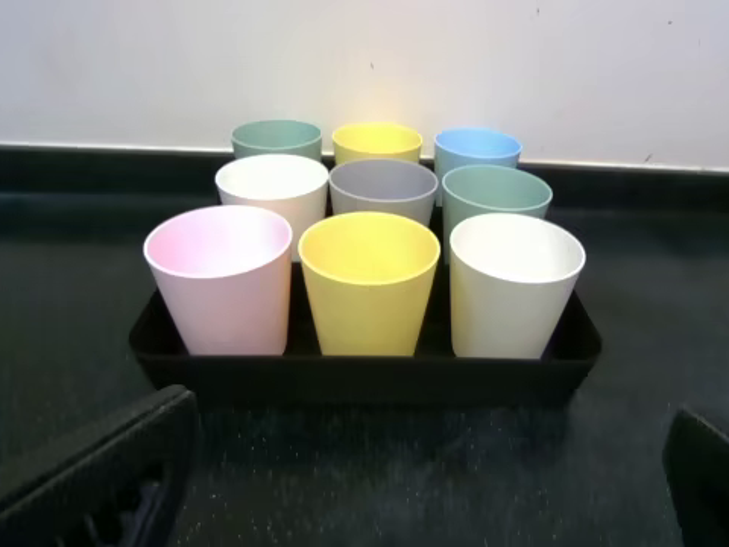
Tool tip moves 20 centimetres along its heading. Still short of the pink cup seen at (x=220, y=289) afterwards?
No.
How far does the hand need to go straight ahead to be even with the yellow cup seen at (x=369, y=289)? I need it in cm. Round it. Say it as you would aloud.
Fourteen centimetres.
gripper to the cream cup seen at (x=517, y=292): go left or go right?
Right.
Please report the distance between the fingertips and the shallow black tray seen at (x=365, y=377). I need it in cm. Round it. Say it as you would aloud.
Seventeen centimetres.
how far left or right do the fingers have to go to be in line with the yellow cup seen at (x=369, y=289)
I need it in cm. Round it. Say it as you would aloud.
Three centimetres left.
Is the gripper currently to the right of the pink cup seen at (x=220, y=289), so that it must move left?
Yes.
